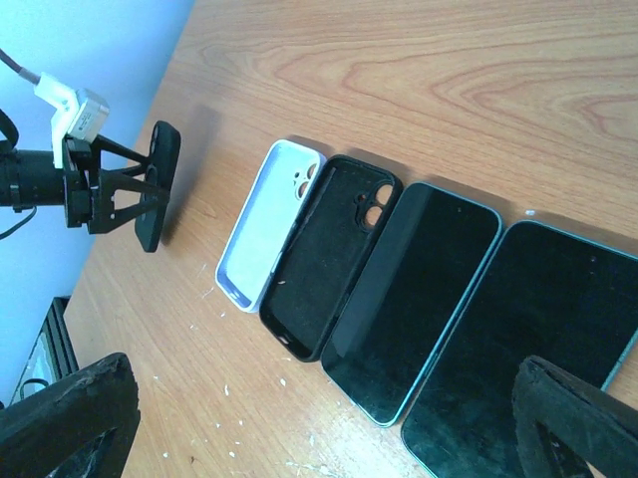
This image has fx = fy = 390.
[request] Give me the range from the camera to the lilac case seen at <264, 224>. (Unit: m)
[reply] 0.358 m
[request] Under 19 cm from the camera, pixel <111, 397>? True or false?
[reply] true
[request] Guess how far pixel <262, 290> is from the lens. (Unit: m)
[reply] 0.327 m
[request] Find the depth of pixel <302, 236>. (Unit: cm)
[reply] 32.0 cm
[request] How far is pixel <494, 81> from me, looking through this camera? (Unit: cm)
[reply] 24.4 cm
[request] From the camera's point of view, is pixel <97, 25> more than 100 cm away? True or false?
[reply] false
